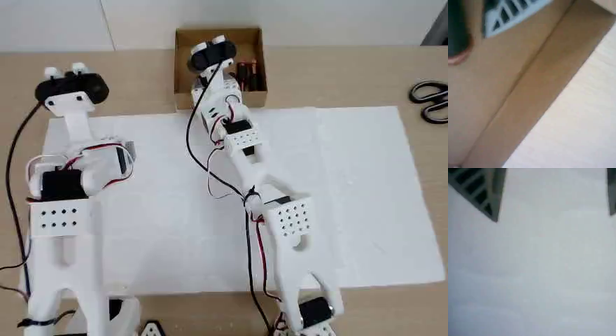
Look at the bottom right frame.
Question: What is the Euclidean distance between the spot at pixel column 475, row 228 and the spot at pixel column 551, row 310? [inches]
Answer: 5.5in or so.

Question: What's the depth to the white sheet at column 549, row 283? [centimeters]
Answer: Estimated at 23.6cm.

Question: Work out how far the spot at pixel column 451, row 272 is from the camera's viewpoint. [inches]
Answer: About 9.1in.

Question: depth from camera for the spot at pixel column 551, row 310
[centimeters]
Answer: 23.5cm from the camera.

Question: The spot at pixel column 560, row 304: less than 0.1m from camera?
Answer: nope

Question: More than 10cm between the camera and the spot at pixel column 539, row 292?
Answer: yep

